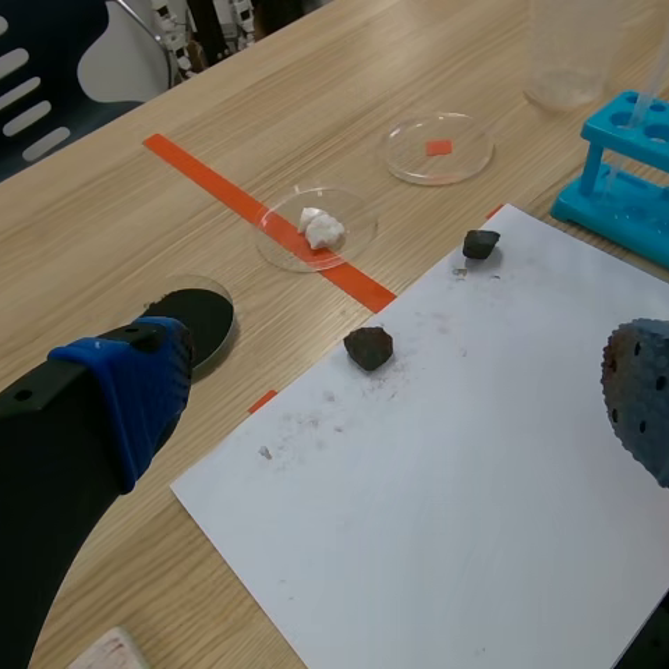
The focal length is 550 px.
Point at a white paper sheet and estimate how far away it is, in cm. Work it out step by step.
Pixel: (484, 475)
Endpoints: (386, 307), (645, 622)
Size in the image = sqrt((645 - 386)^2 + (622 - 307)^2) = 408 px
Physical size ≈ 21.3 cm
Distance = focal length * physical size / size in the image = 550 * 21.3 / 408 = 28.7 cm
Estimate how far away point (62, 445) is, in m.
0.080
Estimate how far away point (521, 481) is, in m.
0.276
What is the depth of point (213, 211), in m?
0.442
